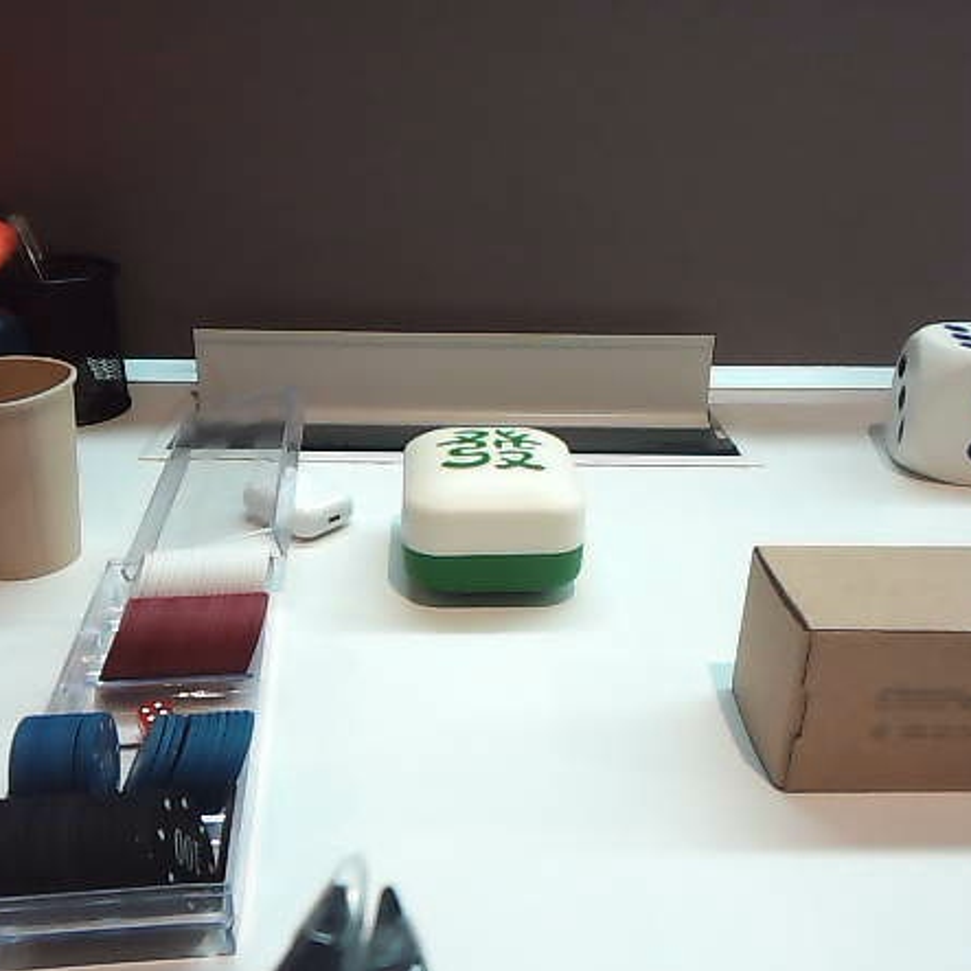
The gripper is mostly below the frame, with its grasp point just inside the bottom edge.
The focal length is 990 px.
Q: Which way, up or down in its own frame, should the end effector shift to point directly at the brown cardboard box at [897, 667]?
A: Down.
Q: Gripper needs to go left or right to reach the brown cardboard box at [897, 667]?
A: Right.
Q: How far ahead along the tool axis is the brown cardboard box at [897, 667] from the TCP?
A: 8.2 inches.
